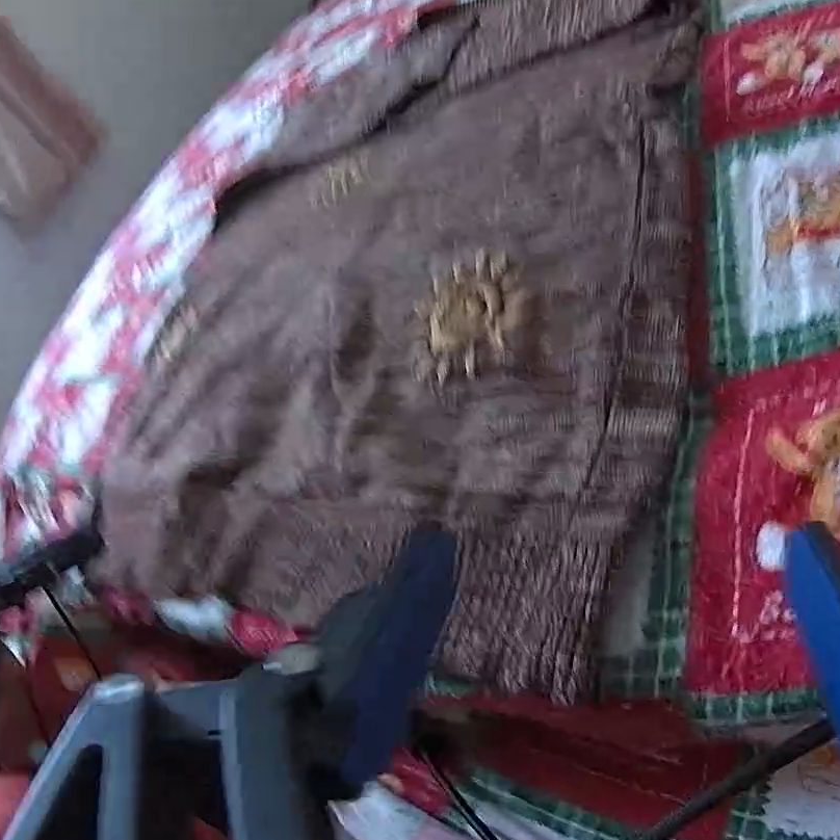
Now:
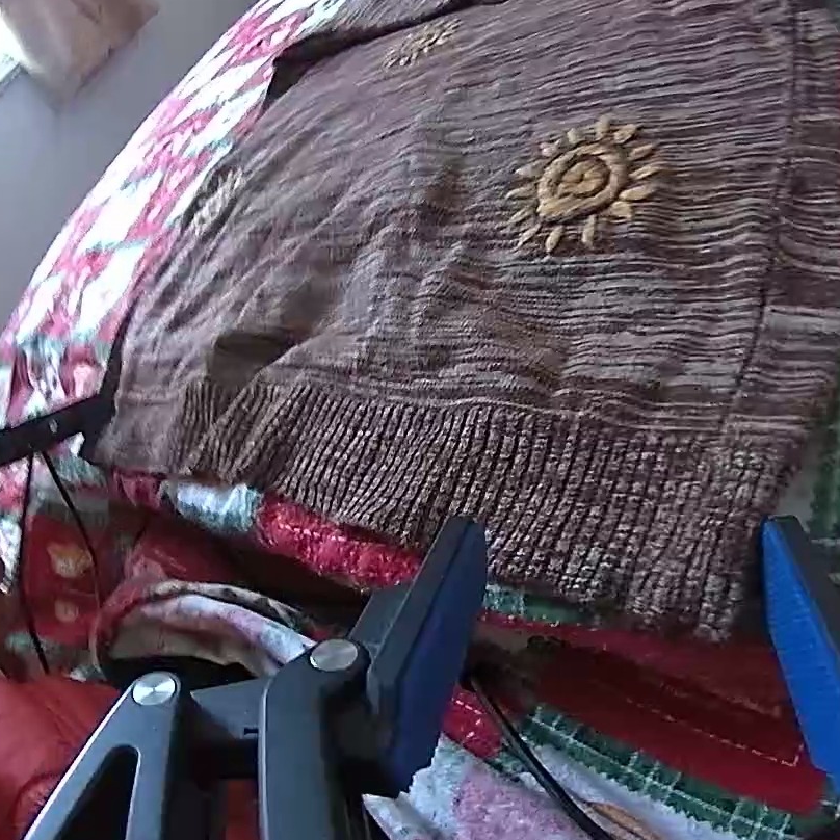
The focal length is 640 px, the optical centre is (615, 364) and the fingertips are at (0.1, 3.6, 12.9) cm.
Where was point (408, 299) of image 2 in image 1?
[333, 432]
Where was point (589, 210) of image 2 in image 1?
[470, 342]
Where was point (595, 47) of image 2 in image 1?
[479, 176]
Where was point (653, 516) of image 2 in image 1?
[517, 604]
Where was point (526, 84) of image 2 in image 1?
[424, 218]
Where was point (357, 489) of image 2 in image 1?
[303, 596]
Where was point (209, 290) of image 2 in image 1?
[175, 426]
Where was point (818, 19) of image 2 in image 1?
[662, 131]
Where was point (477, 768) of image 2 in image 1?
[428, 823]
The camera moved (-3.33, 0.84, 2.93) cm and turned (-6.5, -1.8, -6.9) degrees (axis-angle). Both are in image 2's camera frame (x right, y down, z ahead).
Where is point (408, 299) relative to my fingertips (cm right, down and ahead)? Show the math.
Match in image 1: (333, 432)
Lens distortion: too large to triangulate
Depth by eye ≈ 20.3 cm
Right of the camera ≈ -6.9 cm
Down from the camera ≈ -2.1 cm
Offset = (right, down, depth) - fingertips = (-6.9, -2.1, 20.3) - (0.1, 3.6, 12.9) = (-7.0, -5.7, 7.4) cm
Between the fingers? no
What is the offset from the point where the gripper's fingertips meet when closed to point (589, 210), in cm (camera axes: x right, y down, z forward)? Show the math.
Match in image 1: (470, 342)
Lens distortion: small
Without the rotation = (470, 342) rotated by (6.5, 1.8, 6.9) degrees = (497, 253)
Disparity in x = 497 - 589 = -92 px
Pixels from centre = 497 - 615 = -118 px
Depth = (focal length × move right - pixels from centre × move ahead) / disparity = (640 × (-3.33) - (-118) × 2.93) / (-92) = (-2131.2 - (-345.74)) / (-92) = -1785.46 / (-92) = 19.4 cm
Right of the camera = (x - centre x) × depth / focal length = (589 - 615) × 19.4 / 640 = -0.8 cm
Down from the camera = (y - centre y) × depth / focal length = (210 - 364) × 19.4 / 640 = -4.7 cm
Offset = (right, down, depth) - fingertips = (-0.8, -4.7, 19.4) - (0.1, 3.6, 12.9) = (-0.9, -8.3, 6.5) cm
Between the fingers? no
